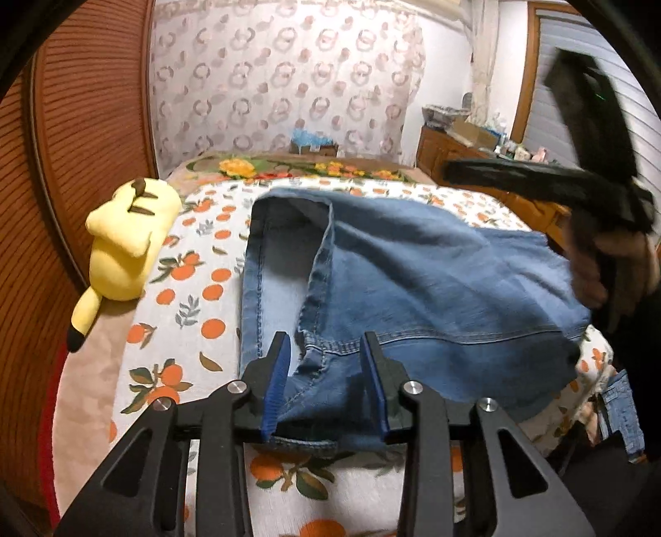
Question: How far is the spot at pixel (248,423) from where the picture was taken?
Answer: 6.4 cm

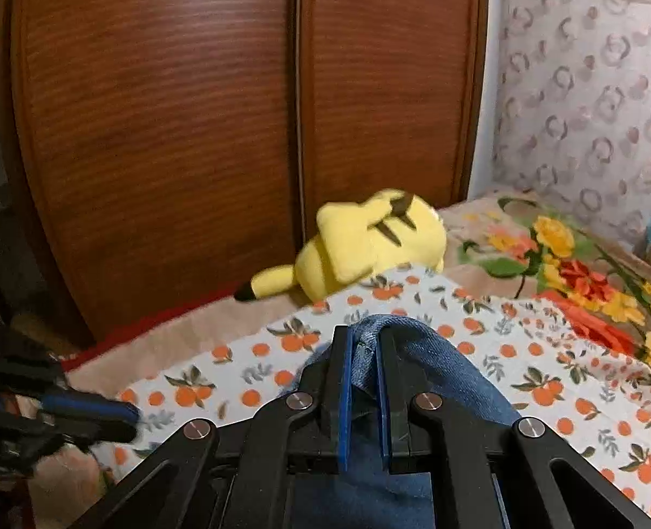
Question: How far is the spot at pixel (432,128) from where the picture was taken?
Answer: 105.7 cm

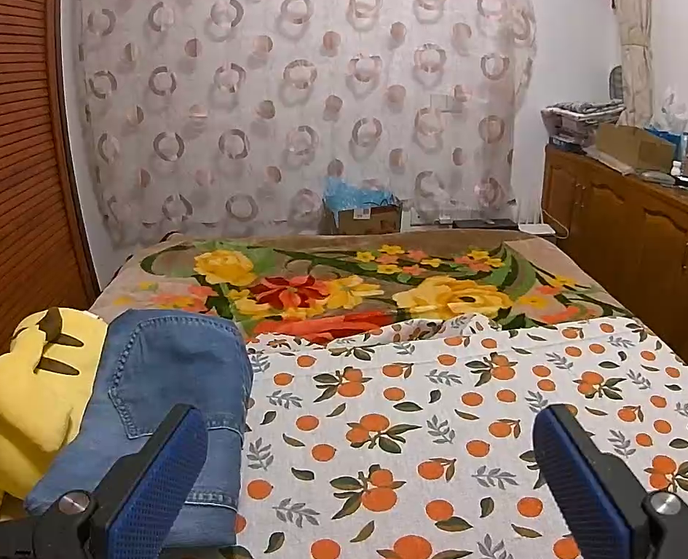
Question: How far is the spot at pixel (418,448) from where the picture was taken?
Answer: 35.9 cm

